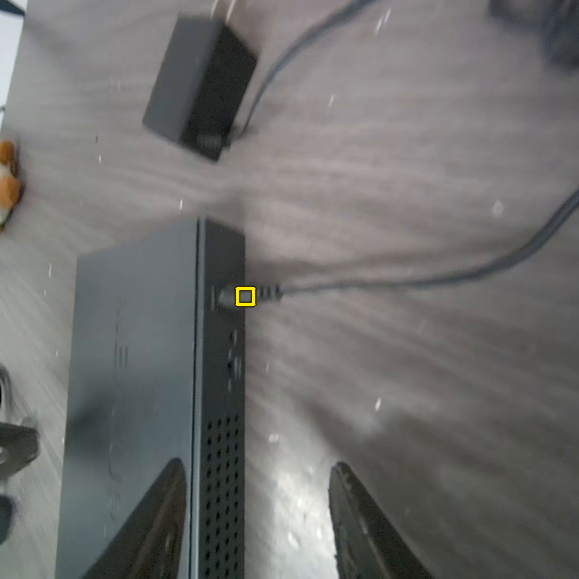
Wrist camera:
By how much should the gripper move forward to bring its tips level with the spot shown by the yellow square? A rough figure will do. 2 inches
